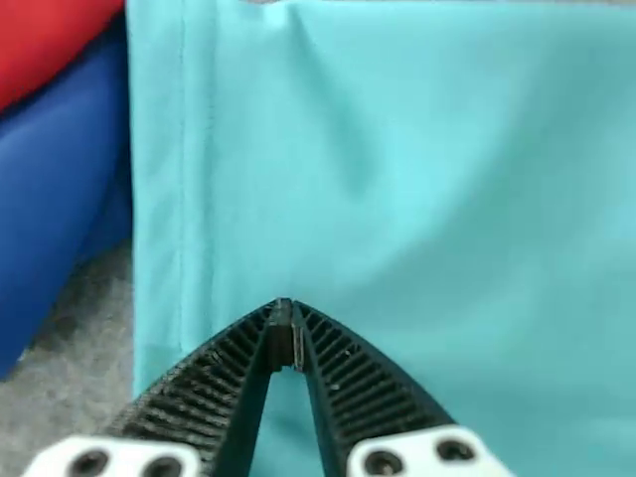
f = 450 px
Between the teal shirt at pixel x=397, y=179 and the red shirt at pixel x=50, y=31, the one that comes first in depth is the red shirt.
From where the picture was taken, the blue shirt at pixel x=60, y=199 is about 10.0 cm away.
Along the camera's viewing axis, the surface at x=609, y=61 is 11.3 cm out.
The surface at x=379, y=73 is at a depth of 11.9 cm.
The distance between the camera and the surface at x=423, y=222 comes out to 12.0 cm.
